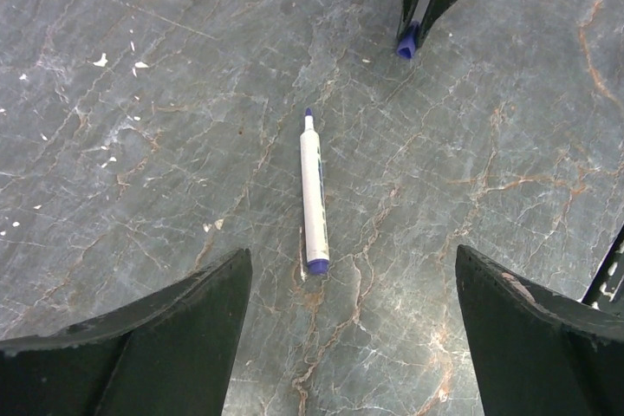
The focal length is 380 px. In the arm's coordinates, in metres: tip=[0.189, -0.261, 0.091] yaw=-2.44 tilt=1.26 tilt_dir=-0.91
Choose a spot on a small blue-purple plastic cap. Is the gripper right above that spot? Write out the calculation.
Small blue-purple plastic cap: at (317, 264)
Spot straight below the gripper: (336, 290)
Offset right in the image ≈ -0.012 m
Offset up in the image ≈ 0.013 m
Image right, in the arm's axes = (cos(yaw), sin(yaw)) = (cos(-2.44), sin(-2.44)) = (-0.764, -0.645)
Image up, in the arm's axes = (-sin(yaw), cos(yaw)) = (0.645, -0.764)
Move = offset right × image right + offset up × image up = -0.012 × (-0.764, -0.645) + 0.013 × (0.645, -0.764) = (0.018, -0.002) m
Goal = tip + move = (0.189, -0.261) + (0.018, -0.002) = (0.207, -0.263) m
Distance to move = √(0.018² + (-0.002)²) = 0.018 m
Lined up (within 0.02 m)? 0.018 < 0.02, so yes
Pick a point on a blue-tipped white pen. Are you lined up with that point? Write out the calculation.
Blue-tipped white pen: at (312, 179)
Spot straight below the gripper: (336, 290)
Offset right in the image ≈ -0.018 m
Offset up in the image ≈ 0.067 m
Image right, in the arm's axes = (cos(yaw), sin(yaw)) = (cos(-2.44), sin(-2.44)) = (-0.764, -0.645)
Image up, in the arm's axes = (-sin(yaw), cos(yaw)) = (0.645, -0.764)
Move = offset right × image right + offset up × image up = -0.018 × (-0.764, -0.645) + 0.067 × (0.645, -0.764) = (0.057, -0.040) m
Goal = tip + move = (0.189, -0.261) + (0.057, -0.040) = (0.246, -0.301) m
Distance to move = √(0.057² + (-0.040)²) = 0.070 m
Lined up (within 0.02 m)? 0.070 ≥ 0.02, so no
